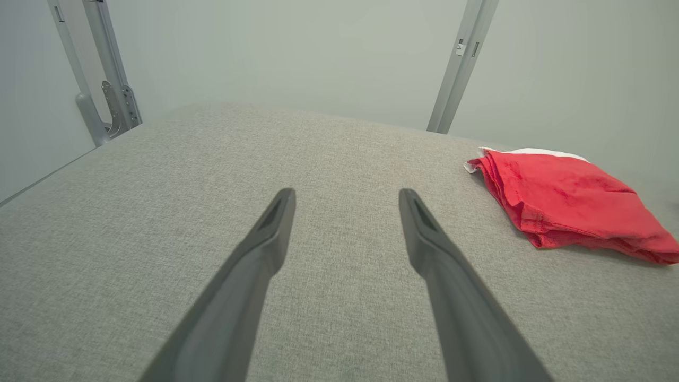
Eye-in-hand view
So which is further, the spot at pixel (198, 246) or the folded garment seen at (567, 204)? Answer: The folded garment seen at (567, 204).
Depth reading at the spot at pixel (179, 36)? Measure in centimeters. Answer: 65.1 centimetres.
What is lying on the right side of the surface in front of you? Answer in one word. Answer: Cloth
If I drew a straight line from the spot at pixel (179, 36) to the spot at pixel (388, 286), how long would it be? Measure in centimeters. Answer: 79.0 centimetres.
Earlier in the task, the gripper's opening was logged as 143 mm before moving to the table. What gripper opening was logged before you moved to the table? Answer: 143 mm
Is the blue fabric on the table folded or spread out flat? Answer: It's folded, but it's red, not blue.
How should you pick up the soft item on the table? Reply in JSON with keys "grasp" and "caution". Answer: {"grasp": "pinch several layers together near a folded edge", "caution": "lift slowly so that it doesn't unfold"}
